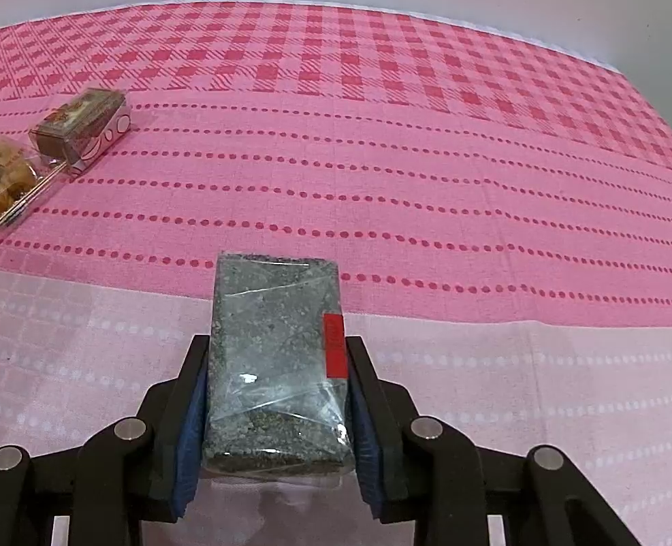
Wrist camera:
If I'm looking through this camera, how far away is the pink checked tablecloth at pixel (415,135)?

0.204m.

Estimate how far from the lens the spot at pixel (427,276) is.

0.153m.

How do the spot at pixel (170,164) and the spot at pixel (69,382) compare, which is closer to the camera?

The spot at pixel (69,382).

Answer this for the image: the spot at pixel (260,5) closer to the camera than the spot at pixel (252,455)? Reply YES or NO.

NO.

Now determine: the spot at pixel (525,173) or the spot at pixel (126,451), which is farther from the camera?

The spot at pixel (525,173).

